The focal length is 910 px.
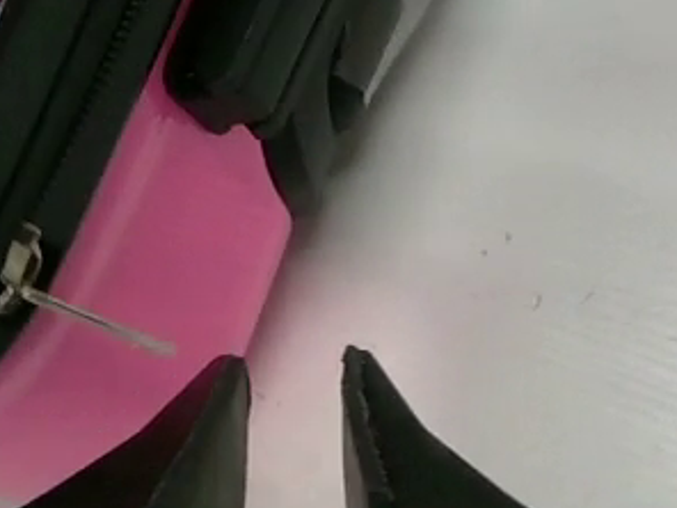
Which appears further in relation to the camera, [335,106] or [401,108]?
[401,108]

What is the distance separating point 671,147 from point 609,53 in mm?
33

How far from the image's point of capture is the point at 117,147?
15.8 centimetres

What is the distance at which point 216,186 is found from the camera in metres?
0.19

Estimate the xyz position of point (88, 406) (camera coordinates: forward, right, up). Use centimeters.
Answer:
(17.8, -5.0, -3.0)

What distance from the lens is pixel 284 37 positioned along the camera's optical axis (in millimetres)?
173

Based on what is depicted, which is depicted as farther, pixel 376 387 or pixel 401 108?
pixel 401 108

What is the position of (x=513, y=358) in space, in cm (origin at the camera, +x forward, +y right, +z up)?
(21.7, 4.2, -2.5)

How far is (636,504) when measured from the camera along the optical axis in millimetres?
194

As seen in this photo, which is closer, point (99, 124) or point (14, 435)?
point (99, 124)

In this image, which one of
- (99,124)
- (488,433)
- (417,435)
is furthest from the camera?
(488,433)

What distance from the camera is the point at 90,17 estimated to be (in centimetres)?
13.7

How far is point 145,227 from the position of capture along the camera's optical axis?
0.17m

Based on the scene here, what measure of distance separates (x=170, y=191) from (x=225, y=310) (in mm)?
40

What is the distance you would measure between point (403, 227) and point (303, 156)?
0.04 m

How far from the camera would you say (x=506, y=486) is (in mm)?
206

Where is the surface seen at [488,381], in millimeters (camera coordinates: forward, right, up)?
(218, 36, -30)

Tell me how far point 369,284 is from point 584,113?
71 millimetres

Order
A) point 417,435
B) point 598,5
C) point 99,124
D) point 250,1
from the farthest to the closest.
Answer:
point 598,5 > point 250,1 > point 99,124 > point 417,435

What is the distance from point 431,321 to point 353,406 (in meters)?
0.11

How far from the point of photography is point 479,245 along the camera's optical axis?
232 mm

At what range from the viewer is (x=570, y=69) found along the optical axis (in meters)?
0.24

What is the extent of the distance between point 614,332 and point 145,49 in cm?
12.5
